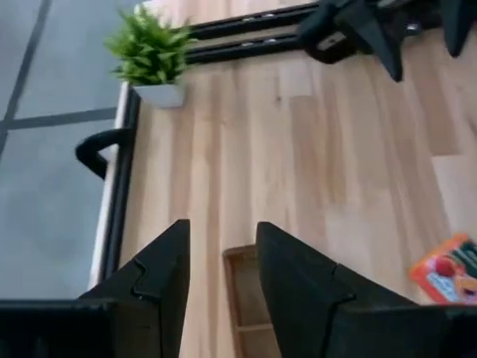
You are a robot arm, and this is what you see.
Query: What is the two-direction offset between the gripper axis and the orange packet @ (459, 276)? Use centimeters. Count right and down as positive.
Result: [26.4, 15.5]
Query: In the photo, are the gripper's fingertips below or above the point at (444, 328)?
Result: above
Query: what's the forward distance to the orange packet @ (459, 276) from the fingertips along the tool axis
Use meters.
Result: 0.188
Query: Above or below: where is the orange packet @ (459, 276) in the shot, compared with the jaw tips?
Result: below
